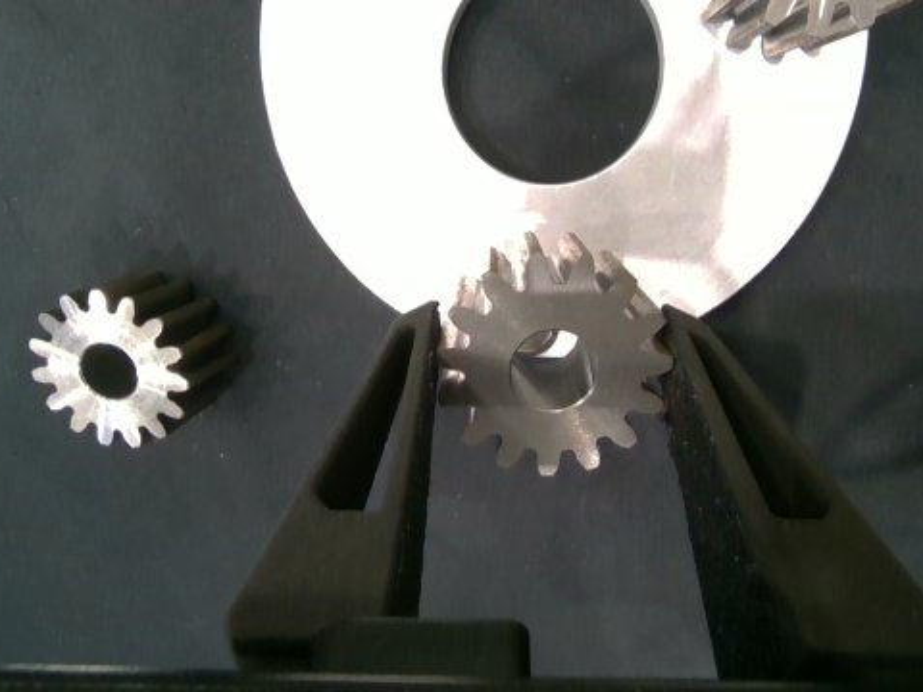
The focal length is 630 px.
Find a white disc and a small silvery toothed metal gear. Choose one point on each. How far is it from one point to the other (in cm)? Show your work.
White disc: pixel (697, 204), depth ≈ 15.0 cm
Small silvery toothed metal gear: pixel (137, 354), depth ≈ 15.2 cm
Gap across the image ≈ 14.1 cm
Depth gap = 15.2 - 15.0 = 0.2 cm
Distance = √(gap across the image² + depth gap²) = √(14.1² + 0.2²) = 14.1 cm
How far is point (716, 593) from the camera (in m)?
0.088
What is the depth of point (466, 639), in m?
0.061
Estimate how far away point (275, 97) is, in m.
0.151
